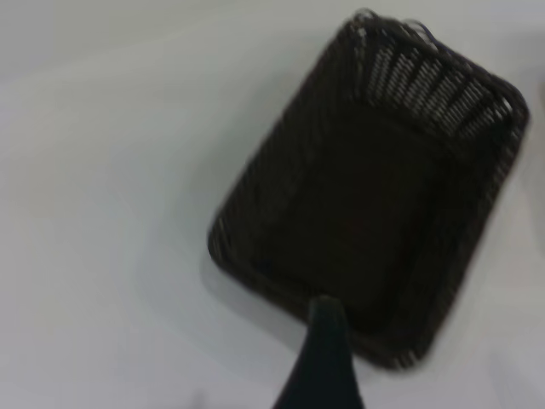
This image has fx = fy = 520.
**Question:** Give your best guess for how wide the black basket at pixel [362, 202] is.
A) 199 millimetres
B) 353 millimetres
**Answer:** A

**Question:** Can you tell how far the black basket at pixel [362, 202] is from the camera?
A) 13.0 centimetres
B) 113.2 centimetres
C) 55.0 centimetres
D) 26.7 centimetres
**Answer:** C

